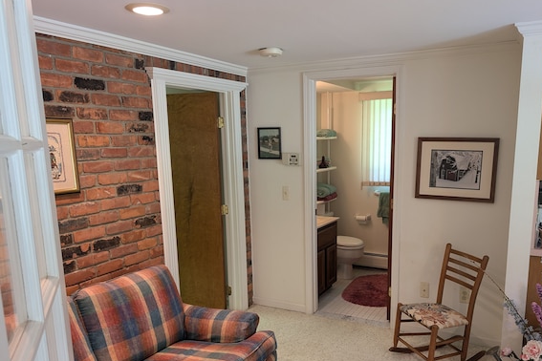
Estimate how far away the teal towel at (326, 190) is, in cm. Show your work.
Edge pixels: (316, 190), (336, 190)
True size ≈ 22.2 cm
Apparent size = 336 - 316 = 20 px
Focal length ≈ 450 px
Depth = focal length * true size / apparent size = 450 * 22.2 / 20 = 499.5 cm
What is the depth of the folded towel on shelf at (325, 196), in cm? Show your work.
Edge pixels: (317, 195), (337, 196)
True size ≈ 23.6 cm
Apparent size = sqrt((337 - 317)^2 + (196 - 195)^2) = 20 px
Depth = focal length * true size / apparent size = 450 * 23.6 / 20 = 531.0 cm
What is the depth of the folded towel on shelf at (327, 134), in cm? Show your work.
Edge pixels: (316, 133), (337, 134)
True size ≈ 23.5 cm
Apparent size = sqrt((337 - 316)^2 + (134 - 133)^2) = 21 px
Depth = focal length * true size / apparent size = 450 * 23.5 / 21 = 503.6 cm
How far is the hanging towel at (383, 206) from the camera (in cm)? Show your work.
Edge pixels: (384, 191), (383, 223)
True size ≈ 36.8 cm
Apparent size = sqrt((384 - 383)^2 + (223 - 191)^2) = 32 px
Depth = focal length * true size / apparent size = 450 * 36.8 / 32 = 517.5 cm
